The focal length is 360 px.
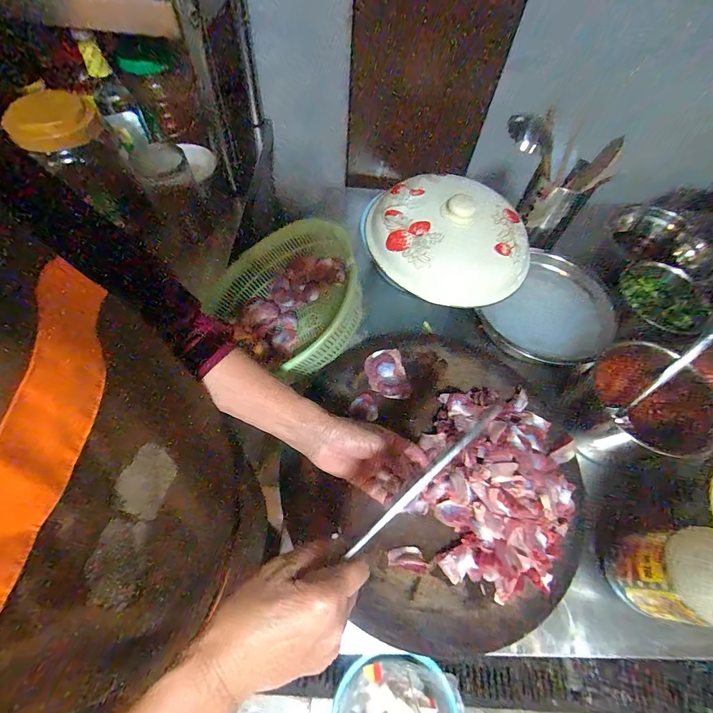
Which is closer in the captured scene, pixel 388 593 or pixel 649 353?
pixel 388 593

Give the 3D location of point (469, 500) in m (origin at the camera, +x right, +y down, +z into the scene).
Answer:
(0.129, 0.165, 0.409)

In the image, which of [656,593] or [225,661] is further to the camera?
[656,593]

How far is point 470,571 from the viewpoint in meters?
0.409

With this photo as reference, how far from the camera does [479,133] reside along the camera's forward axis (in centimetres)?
51.3

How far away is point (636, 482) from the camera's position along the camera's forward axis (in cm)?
47.8

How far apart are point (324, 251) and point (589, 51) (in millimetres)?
398

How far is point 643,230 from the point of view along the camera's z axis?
2.328 ft

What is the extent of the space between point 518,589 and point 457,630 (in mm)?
81

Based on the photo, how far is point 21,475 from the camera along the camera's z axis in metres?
0.163

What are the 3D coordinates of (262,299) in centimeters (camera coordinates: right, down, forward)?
(-16.6, -10.2, 63.3)

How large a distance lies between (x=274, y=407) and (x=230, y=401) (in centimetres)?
4.4

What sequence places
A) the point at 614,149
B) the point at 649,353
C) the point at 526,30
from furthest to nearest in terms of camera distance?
the point at 614,149 > the point at 649,353 > the point at 526,30

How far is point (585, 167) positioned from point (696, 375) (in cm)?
36.8

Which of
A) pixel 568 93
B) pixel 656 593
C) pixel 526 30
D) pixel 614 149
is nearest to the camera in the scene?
pixel 526 30

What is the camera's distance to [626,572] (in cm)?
39.5

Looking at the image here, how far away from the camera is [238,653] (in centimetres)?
21.9

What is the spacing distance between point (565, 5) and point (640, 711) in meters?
1.513

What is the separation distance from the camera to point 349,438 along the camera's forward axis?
386 millimetres

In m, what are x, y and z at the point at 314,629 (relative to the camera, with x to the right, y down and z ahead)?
(-0.027, 0.175, 0.229)

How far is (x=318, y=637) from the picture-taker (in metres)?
0.229

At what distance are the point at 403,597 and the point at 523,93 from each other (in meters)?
0.588

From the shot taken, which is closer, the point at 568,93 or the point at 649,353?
the point at 568,93
